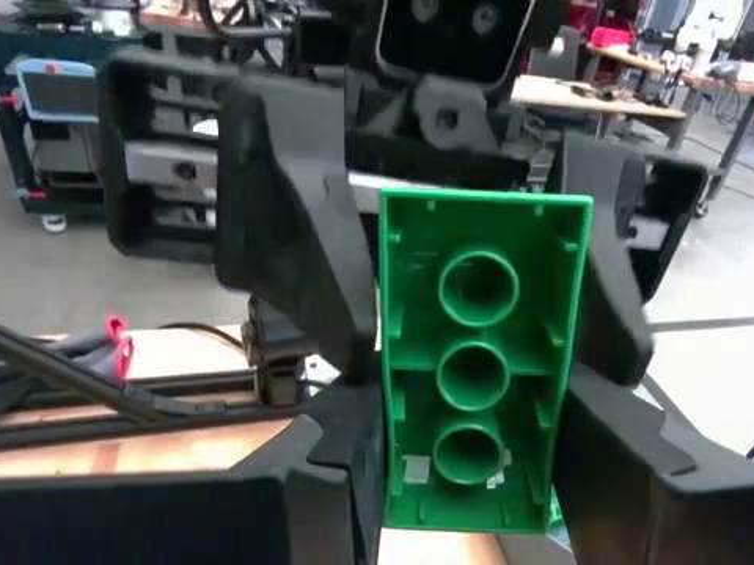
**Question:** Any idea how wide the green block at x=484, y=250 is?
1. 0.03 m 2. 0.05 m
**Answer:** 1

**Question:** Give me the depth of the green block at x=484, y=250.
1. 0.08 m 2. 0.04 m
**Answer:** 1

